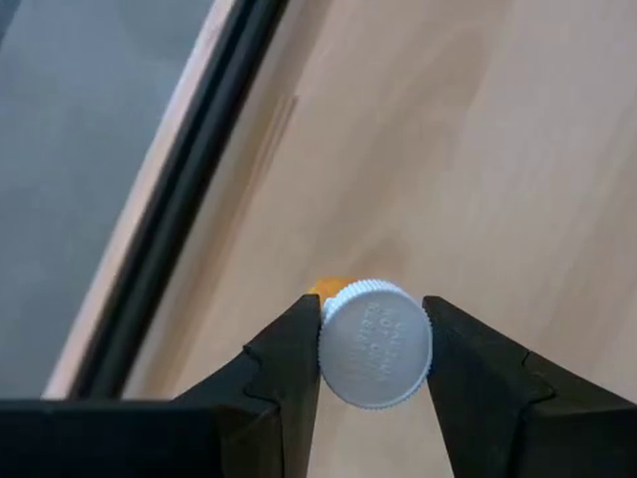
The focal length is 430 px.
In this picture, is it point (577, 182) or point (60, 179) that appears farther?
point (60, 179)

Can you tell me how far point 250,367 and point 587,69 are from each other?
189mm

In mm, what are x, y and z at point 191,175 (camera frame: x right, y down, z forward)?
(-67, -34, 233)

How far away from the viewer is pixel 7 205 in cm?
105.2

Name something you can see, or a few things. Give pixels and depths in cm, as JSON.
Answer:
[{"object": "white cap", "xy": [374, 341], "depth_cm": 9.1}]

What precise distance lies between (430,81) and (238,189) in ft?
0.362

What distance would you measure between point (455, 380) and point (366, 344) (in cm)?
2.0

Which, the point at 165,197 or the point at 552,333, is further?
the point at 165,197

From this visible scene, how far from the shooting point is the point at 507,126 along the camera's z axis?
7.20 inches

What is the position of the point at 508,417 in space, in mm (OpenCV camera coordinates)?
(28, 26, 61)

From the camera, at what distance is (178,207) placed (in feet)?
0.784

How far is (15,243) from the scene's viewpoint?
103.6 cm

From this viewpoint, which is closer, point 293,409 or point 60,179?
point 293,409

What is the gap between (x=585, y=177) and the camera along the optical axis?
0.174 m

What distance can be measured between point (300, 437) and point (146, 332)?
19.4 cm

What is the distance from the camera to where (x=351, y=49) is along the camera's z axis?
0.676 ft

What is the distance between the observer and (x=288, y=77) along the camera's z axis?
9.04 inches

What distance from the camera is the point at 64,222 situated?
100.3 cm
